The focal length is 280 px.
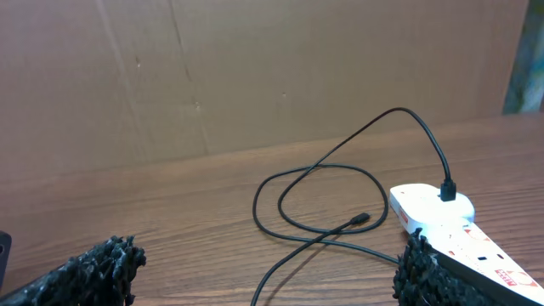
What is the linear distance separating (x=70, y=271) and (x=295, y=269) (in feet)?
0.925

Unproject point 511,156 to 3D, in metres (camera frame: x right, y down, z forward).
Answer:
(0.402, 0.008, 0.453)

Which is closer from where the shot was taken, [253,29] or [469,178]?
[469,178]

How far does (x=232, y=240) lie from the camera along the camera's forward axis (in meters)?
0.376

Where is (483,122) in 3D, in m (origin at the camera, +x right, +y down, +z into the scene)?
(0.457, -0.062, 0.583)

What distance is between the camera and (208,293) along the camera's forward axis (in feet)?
0.999

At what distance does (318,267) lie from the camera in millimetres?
314

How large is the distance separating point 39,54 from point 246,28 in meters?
0.429

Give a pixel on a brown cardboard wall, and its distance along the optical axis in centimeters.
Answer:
[254, 69], 56.8 centimeters

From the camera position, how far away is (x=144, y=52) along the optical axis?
1.827 feet

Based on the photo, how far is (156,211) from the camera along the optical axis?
0.466m

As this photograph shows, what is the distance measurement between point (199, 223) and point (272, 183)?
14.4 centimetres

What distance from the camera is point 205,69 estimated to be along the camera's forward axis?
1.869ft

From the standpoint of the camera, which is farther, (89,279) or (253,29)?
(253,29)

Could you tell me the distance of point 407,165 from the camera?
47.9 cm

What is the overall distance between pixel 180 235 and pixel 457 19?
0.629 metres

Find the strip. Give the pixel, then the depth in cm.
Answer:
(460, 234), 28.3 cm

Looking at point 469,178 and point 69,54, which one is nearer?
point 469,178

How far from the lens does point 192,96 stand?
0.593m
